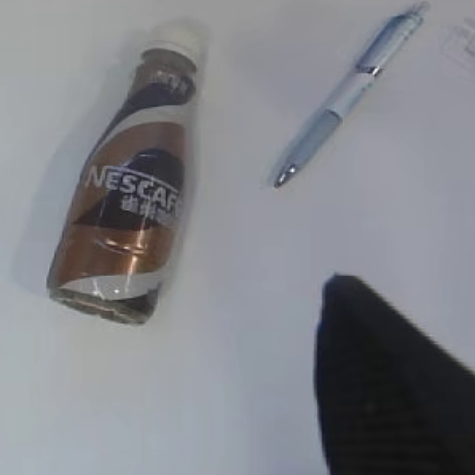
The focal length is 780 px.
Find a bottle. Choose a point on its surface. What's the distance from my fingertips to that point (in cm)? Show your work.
Where the fingertips would meet: pixel (148, 333), depth: about 12.0 cm
Bottle: pixel (117, 247), depth: about 38.6 cm
Ahead = object depth - fingertip depth = 38.6 - 12.0 = 26.6 cm
Right of the fingertips: about -1.1 cm
Down from the fingertips: about 2.8 cm
Straight-line distance = sqrt(ahead^2 + right^2 + down^2) = sqrt(26.6^2 + (-1.1)^2 + 2.8^2) = 26.8 cm
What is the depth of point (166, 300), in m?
0.437
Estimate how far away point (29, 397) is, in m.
0.423
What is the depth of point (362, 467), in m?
0.101
